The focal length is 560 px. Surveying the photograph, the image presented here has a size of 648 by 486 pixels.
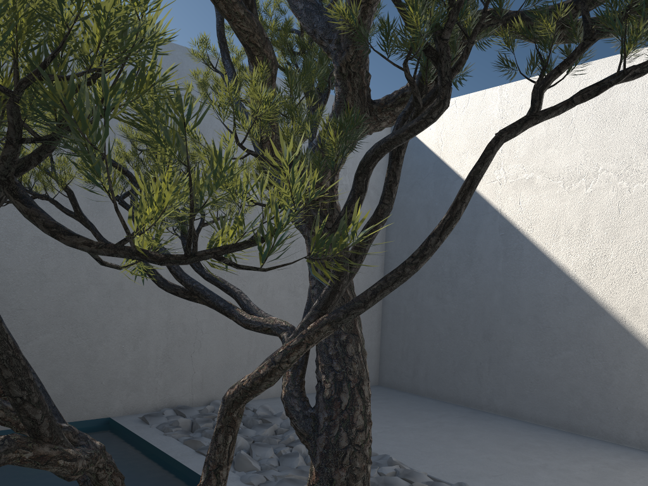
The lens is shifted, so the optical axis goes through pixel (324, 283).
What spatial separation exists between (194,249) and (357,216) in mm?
1514

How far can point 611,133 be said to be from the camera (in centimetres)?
401

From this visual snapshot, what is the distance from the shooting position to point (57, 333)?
12.2ft

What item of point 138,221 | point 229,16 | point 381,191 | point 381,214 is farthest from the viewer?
point 381,191

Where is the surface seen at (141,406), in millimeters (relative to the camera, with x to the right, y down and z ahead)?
(-1342, 904, 4115)

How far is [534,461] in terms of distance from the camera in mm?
3423

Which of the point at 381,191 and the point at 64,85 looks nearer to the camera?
the point at 64,85

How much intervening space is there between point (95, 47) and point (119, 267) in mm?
152

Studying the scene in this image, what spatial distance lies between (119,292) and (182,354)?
0.68 meters

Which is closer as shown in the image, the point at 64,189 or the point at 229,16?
the point at 229,16

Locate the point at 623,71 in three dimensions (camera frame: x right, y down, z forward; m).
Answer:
(0.42, -0.30, 0.79)

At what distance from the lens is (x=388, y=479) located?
291cm

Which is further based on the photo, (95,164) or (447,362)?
(447,362)

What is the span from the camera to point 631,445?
151 inches

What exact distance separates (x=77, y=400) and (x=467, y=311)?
125 inches

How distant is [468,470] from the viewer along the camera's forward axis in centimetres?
320

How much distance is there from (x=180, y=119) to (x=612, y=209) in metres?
4.27

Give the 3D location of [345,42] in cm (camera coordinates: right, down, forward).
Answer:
(5, -54, 125)

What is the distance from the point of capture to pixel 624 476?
3.22 metres

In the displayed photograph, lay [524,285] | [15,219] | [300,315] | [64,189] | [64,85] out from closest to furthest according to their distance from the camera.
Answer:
[64,85], [64,189], [15,219], [524,285], [300,315]

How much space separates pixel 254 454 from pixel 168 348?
53.7 inches

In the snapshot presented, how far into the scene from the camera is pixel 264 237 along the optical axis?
1.15ft

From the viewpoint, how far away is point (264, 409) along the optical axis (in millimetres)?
4271
